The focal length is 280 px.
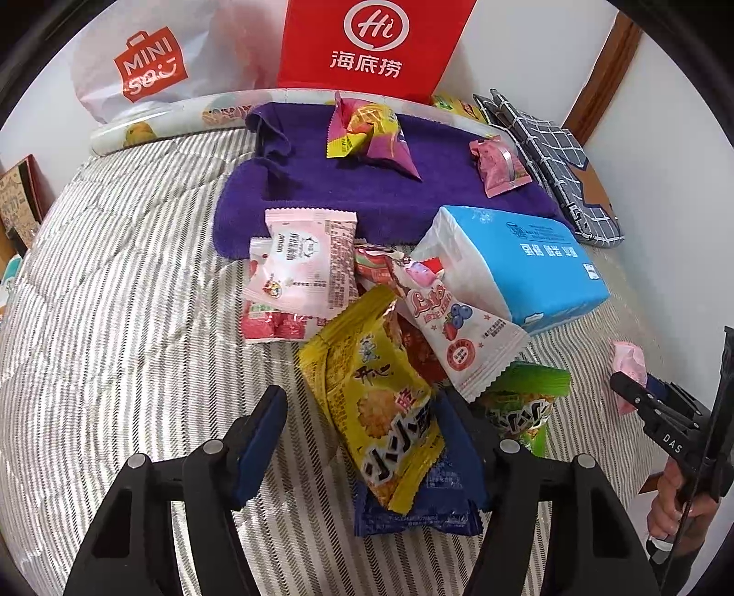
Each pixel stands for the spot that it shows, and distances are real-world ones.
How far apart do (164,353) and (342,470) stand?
0.384ft

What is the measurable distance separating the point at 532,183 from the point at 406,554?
403 mm

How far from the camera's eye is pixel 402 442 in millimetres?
99

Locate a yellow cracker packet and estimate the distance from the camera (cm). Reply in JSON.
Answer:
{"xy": [380, 403], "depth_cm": 10.2}

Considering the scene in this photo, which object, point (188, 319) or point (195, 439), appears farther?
point (188, 319)

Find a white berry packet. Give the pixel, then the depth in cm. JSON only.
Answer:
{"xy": [458, 330], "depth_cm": 11.6}

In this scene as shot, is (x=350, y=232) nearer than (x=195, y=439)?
No

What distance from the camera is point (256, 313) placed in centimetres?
14.2

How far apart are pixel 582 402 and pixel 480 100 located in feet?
1.752

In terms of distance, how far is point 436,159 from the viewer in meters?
0.298

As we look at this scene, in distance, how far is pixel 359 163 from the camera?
25.3cm

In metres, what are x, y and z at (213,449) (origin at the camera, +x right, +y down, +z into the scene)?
(-0.044, 0.039, 0.069)

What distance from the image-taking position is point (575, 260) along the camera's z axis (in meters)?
0.170

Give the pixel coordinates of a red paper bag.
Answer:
(371, 46)

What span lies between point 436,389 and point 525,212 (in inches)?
11.29

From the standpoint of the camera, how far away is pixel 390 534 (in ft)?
0.367

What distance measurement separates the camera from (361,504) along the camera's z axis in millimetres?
107

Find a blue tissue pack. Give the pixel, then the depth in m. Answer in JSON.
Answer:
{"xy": [519, 262], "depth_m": 0.144}

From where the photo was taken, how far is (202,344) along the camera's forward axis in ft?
0.459

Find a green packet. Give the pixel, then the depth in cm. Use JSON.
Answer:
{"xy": [528, 403], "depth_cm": 11.7}

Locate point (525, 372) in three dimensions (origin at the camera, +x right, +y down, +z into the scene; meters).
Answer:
(0.079, 0.026, 0.118)

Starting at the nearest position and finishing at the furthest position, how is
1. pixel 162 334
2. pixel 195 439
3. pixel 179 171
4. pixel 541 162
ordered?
1. pixel 195 439
2. pixel 162 334
3. pixel 179 171
4. pixel 541 162

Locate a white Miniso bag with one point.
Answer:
[146, 64]
